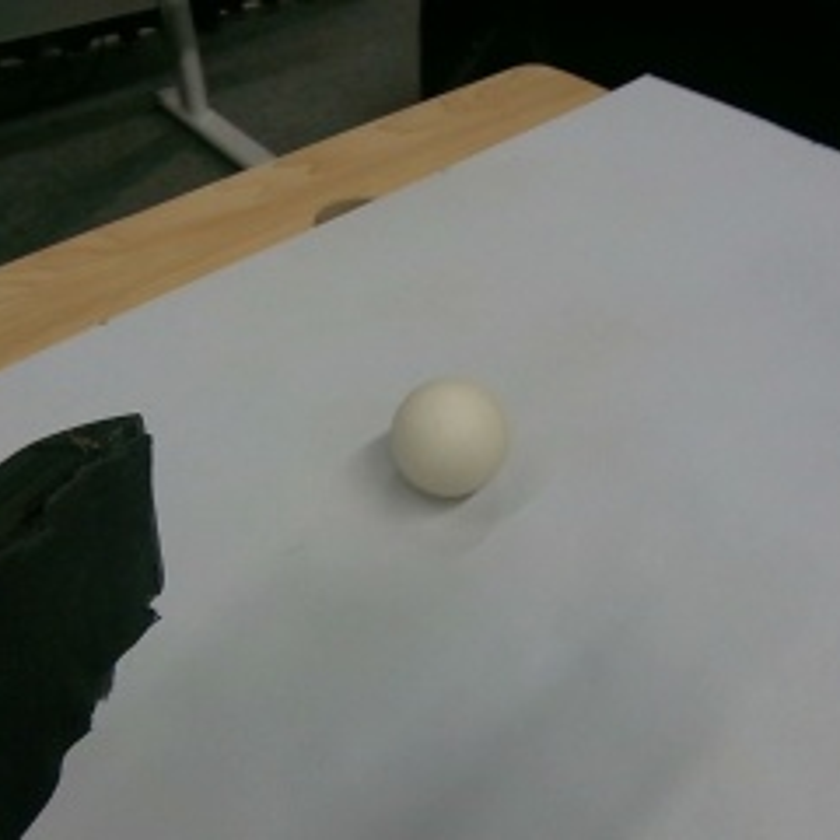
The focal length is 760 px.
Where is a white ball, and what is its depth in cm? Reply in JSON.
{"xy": [449, 432], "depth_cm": 24.4}
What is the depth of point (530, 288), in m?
0.351
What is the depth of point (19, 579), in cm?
6.4
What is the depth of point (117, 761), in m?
0.201
